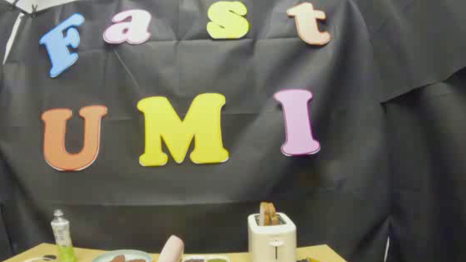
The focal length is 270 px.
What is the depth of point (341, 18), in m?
1.080
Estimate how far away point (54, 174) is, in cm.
94.6
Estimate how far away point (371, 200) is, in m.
1.030
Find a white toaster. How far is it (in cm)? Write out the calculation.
Pixel: (272, 243)
Edges: (248, 245), (295, 243)
Size in pixels = √((295 - 248)² + (245 - 243)²) = 47 px
Real size ≈ 12.6 cm
Distance = focal length × real size / size in pixels = 270 × 12.6 / 47 = 72.4 cm
